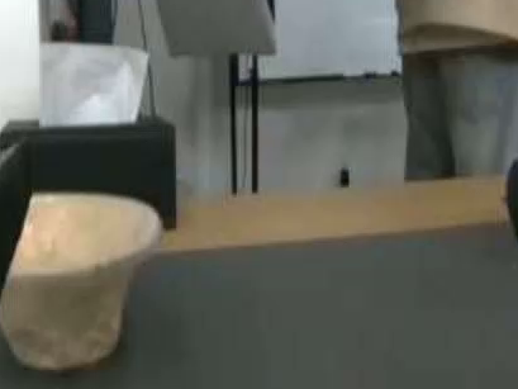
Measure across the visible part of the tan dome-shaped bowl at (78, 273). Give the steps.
Physical size ≈ 14.0 cm
Opposite edges: (49, 369), (103, 195)
Apparent size = √((103 − 49)² + (369 − 195)²) = 182 px
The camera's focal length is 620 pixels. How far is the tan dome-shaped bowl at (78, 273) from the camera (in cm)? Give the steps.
Distance from the camera = focal length × physical size / apparent size = 620 × 14.0 / 182 = 47.7 cm
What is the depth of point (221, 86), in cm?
310.2
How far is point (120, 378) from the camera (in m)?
0.41
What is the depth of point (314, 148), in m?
3.24
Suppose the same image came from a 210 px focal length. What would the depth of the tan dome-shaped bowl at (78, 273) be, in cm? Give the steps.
Distance from the camera = focal length × physical size / apparent size = 210 × 14.0 / 182 = 16.2 cm
